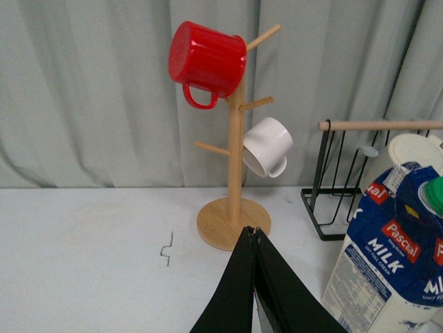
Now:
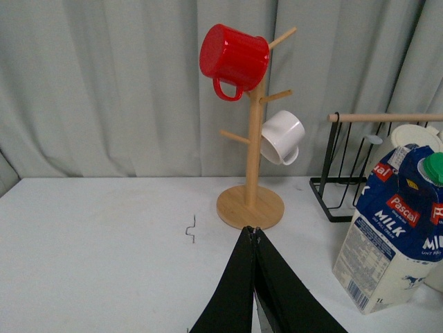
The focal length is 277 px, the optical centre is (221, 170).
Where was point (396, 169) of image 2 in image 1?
[393, 192]
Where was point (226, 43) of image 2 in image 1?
[194, 43]
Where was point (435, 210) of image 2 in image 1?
[440, 248]
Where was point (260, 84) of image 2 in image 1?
[239, 90]
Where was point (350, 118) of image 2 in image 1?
[343, 127]
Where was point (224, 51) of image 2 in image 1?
[192, 53]
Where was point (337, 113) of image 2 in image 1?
[328, 121]
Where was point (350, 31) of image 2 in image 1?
[343, 29]
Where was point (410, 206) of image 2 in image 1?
[409, 236]
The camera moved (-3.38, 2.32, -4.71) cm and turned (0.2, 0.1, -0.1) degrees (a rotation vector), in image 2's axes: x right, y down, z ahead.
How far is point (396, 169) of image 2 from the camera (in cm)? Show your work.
Same point in image 1: (393, 192)
Lens distortion: small
Without the rotation = (393, 192) rotated by (-0.2, -0.1, 0.1) degrees = (392, 193)
Shift in y = 193 - 169 = 24 px
Pixels from centre = 193 - 170 = 23 px
Depth = (focal length · move down - pixels from centre · move ahead) / shift = (277 · 2.32 - 23 · (-4.71)) / 24 = (642.64 - (-108.33)) / 24 = 750.97 / 24 = 31.3 cm
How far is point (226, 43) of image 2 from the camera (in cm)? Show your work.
Same point in image 1: (194, 43)
Lens distortion: small
Without the rotation = (194, 43) rotated by (-0.2, -0.1, 0.1) degrees = (194, 44)
Shift in x = 194 - 226 = -32 px
Pixels from centre = 194 - 221 = -27 px
Depth = (focal length · move right - pixels from centre · move ahead) / shift = (277 · (-3.38) - (-27) · (-4.71)) / (-32) = (-936.26 - 127.17) / (-32) = -1063.43 / (-32) = 33.2 cm
